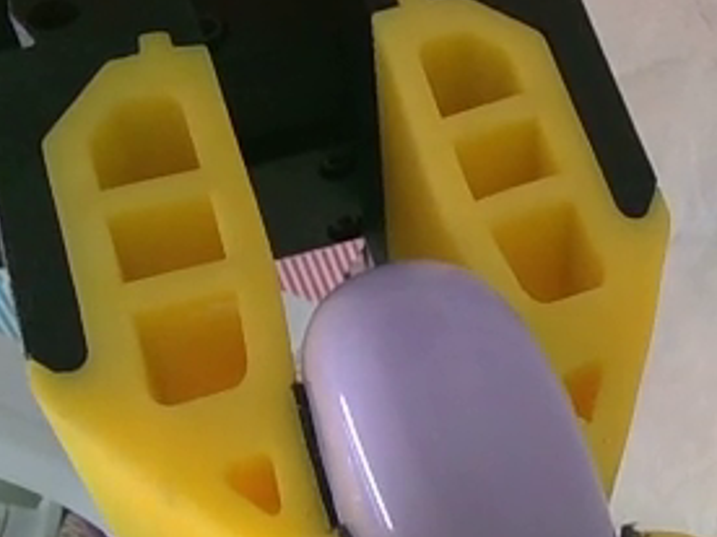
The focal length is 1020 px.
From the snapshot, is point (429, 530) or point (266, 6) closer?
point (429, 530)

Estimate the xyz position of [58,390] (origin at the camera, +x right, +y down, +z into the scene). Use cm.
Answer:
(-2.8, 1.2, 10.3)

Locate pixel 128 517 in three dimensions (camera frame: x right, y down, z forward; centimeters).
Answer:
(-2.2, 2.4, 10.5)

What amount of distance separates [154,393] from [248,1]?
0.189ft

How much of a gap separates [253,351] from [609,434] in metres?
0.037

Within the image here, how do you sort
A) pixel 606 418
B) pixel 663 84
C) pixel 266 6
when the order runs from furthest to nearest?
pixel 663 84 > pixel 266 6 > pixel 606 418

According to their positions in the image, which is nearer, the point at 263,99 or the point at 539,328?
the point at 539,328

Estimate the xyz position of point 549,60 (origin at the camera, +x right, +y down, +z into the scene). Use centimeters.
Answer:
(2.2, -2.4, 11.5)

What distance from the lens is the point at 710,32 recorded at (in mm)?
506

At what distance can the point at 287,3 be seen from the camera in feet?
0.453

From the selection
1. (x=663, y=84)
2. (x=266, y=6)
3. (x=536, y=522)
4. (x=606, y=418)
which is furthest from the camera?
(x=663, y=84)

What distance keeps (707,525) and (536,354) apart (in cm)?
33.7

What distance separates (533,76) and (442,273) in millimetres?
32

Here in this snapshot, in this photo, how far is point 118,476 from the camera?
10.1cm

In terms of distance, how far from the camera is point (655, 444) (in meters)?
0.435

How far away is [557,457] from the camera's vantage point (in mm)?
84

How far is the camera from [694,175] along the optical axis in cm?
47.8

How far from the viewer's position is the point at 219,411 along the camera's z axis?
0.334 feet

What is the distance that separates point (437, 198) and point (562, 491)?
1.53 inches

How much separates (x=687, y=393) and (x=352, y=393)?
0.371 metres

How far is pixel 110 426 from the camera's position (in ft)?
0.333

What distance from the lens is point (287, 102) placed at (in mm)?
150

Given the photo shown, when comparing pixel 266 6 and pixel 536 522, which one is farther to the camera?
pixel 266 6
